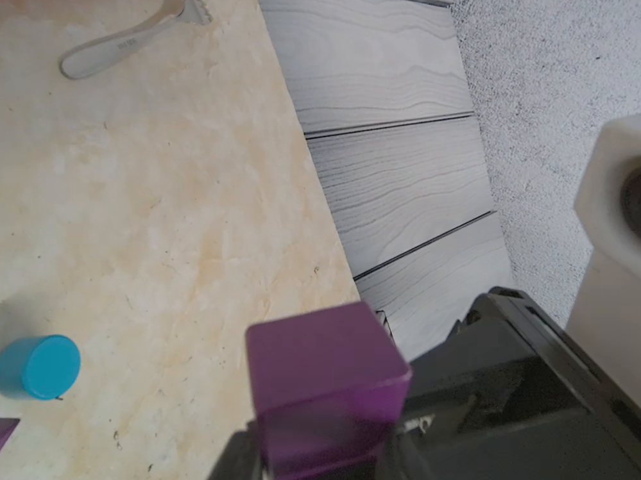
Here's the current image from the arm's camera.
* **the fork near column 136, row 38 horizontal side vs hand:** Left
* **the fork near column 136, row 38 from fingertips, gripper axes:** Left: 13.5 cm, up: 4.1 cm, forward: 29.6 cm
